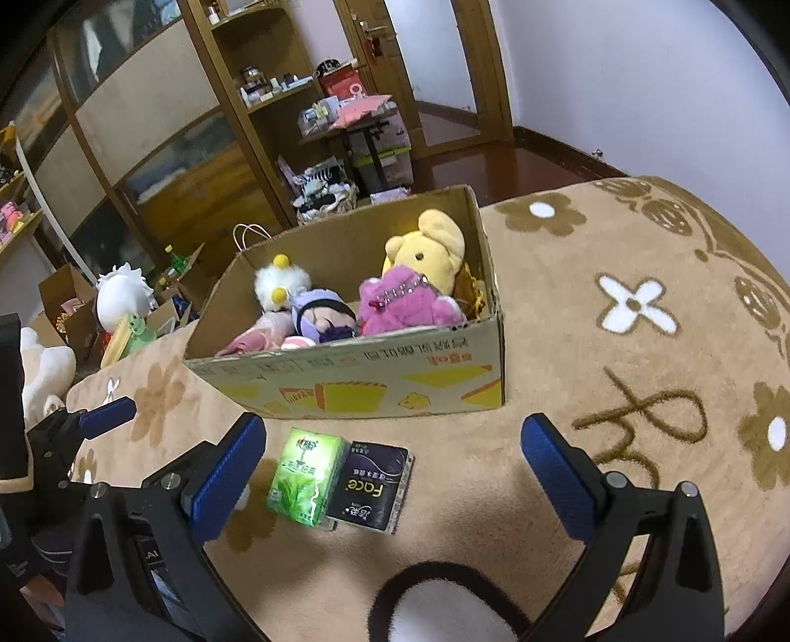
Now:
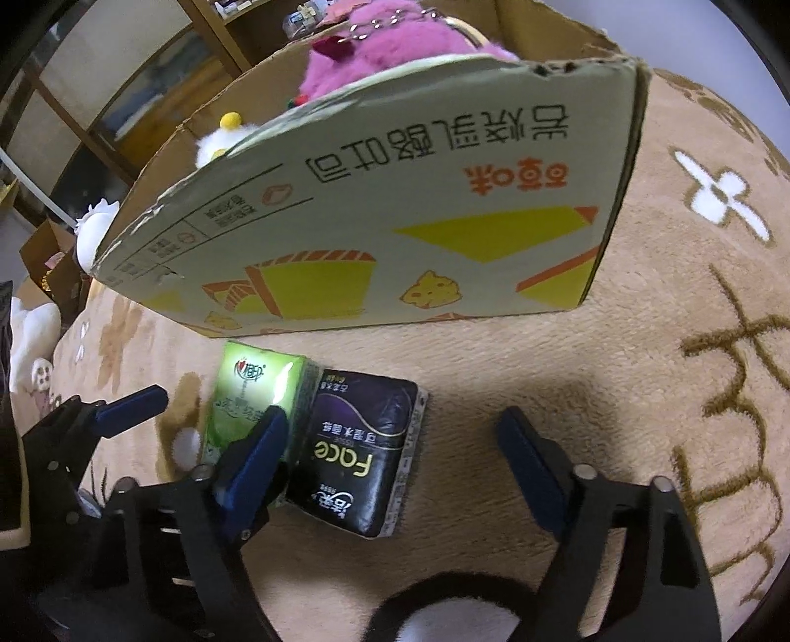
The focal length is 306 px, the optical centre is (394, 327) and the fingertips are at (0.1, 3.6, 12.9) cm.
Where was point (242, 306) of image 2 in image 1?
[299, 401]
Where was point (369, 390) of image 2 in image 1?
[381, 452]
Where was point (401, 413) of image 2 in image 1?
[399, 464]
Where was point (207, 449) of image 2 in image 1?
[272, 493]
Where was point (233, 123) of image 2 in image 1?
[283, 264]
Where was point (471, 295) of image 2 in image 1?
[436, 402]
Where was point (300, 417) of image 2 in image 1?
[339, 467]
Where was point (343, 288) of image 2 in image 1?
[367, 398]
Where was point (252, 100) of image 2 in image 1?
[301, 249]
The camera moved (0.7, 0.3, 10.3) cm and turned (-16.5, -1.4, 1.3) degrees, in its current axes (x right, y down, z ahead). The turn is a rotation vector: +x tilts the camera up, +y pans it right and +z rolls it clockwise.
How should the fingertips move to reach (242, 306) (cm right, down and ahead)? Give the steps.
Match in image 1: (299, 401)
Lens distortion: too large to triangulate
Estimated depth ~ 13.6 cm
Right of the camera ~ -7.4 cm
Down from the camera ~ -1.0 cm
From the fingertips = (right, down, depth) - fingertips = (-7.4, -1.0, 13.6) - (0.1, 3.6, 12.9) = (-7.5, -4.6, 0.7) cm
Would closing now pinch that exact spot? no
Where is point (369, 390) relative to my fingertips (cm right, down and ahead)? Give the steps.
Match in image 1: (381, 452)
Lens distortion: too large to triangulate
Estimated depth ~ 11.6 cm
Right of the camera = (x - centre x) * depth / focal length = (369 - 394) * 11.6 / 306 = -0.9 cm
Down from the camera = (y - centre y) * depth / focal length = (390 - 327) * 11.6 / 306 = 2.4 cm
From the fingertips = (right, down, depth) - fingertips = (-0.9, 2.4, 11.6) - (0.1, 3.6, 12.9) = (-1.0, -1.2, -1.3) cm
Would closing now pinch that exact spot? maybe
